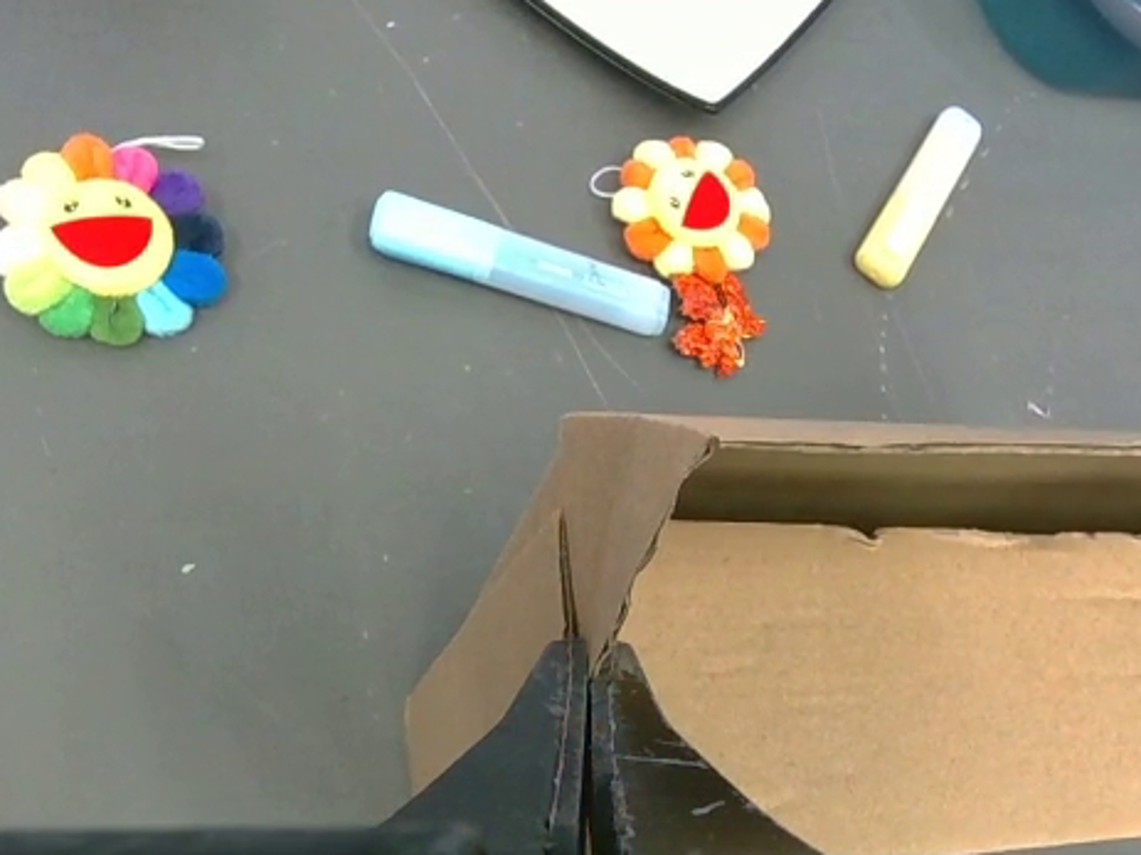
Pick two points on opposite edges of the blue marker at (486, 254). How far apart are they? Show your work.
Physical size ≈ 11.8 cm
Edge pixels: (373, 217), (668, 315)
Size in pixels = sqrt((668 - 373)^2 + (315 - 217)^2) = 311 px
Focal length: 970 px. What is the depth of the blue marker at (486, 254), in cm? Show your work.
Distance from the camera = focal length * physical size / size in pixels = 970 * 11.8 / 311 = 36.8 cm
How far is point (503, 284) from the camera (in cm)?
36.6
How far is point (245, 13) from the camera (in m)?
0.378
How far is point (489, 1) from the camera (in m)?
0.416
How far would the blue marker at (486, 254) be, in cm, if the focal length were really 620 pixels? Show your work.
Distance from the camera = focal length * physical size / size in pixels = 620 * 11.8 / 311 = 23.5 cm
